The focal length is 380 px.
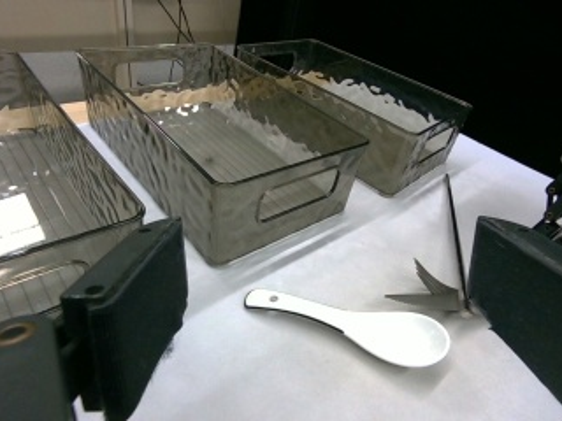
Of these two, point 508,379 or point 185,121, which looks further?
point 185,121

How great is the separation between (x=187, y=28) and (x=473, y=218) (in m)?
1.313

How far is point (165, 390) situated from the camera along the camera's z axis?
210mm

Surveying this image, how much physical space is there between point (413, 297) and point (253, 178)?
0.453 ft

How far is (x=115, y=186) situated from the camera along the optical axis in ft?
0.762

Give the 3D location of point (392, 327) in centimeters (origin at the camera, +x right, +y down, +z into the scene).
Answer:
(7.6, 8.0, 25.6)

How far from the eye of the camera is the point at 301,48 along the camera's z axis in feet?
1.842

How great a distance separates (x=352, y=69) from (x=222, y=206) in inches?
15.08

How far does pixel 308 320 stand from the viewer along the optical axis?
10.31 inches

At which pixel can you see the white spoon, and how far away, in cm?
(366, 330), 25.1 cm

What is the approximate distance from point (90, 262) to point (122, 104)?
17.1 cm

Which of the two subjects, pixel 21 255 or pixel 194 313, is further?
pixel 194 313

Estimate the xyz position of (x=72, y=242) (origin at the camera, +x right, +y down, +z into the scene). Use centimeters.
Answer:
(-9.9, 1.5, 18.5)

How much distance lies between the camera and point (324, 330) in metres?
0.257

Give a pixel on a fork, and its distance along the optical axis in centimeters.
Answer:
[436, 285], 29.2 centimeters

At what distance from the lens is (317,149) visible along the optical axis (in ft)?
1.238

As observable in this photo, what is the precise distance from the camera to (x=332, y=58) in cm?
56.2

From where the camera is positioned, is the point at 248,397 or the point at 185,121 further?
the point at 185,121

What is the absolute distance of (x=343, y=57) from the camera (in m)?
0.550
